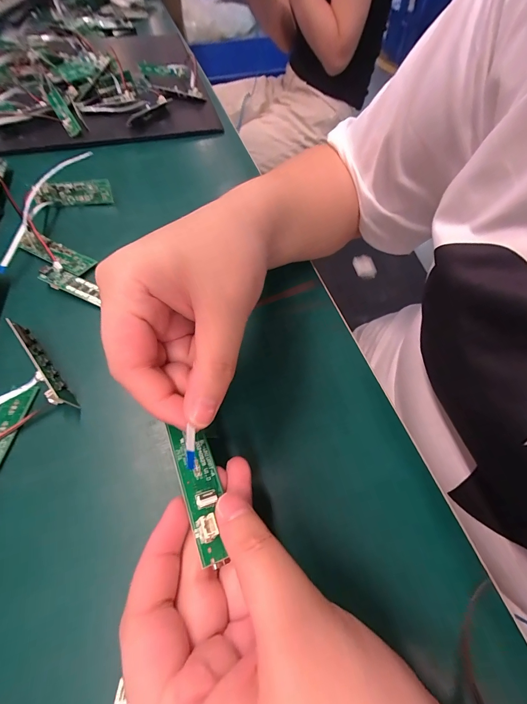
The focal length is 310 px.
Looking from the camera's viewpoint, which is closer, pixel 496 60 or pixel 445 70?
pixel 496 60

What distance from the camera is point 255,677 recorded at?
8.7cm

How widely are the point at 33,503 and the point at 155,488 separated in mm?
69

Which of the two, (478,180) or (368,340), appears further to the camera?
(368,340)

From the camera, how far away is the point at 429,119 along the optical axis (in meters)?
0.203

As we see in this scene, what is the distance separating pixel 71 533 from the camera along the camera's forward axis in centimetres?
17.1

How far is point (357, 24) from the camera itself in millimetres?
625

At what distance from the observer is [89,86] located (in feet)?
1.436

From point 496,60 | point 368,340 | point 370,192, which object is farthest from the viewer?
point 368,340

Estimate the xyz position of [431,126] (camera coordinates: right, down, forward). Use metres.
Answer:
(0.112, -0.150, 0.204)

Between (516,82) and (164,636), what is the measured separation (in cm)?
28.5

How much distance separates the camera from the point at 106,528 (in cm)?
17.2

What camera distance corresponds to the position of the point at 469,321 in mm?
174

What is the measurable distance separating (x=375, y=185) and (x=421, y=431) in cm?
20.4

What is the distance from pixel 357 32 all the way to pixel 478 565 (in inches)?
35.85

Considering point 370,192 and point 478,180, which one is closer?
point 478,180

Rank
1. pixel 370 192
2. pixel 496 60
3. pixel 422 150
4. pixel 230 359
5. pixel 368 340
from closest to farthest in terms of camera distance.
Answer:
pixel 230 359
pixel 496 60
pixel 422 150
pixel 370 192
pixel 368 340

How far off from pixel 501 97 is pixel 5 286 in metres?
0.362

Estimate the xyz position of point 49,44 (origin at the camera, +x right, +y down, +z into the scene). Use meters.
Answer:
(-0.397, -0.572, 0.571)

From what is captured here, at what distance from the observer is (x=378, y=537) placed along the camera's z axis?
6.84 inches

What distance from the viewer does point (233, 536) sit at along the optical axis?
11.5cm

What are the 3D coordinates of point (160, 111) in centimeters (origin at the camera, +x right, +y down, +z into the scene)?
(-14.8, -34.5, 44.2)

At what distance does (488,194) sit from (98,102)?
523mm
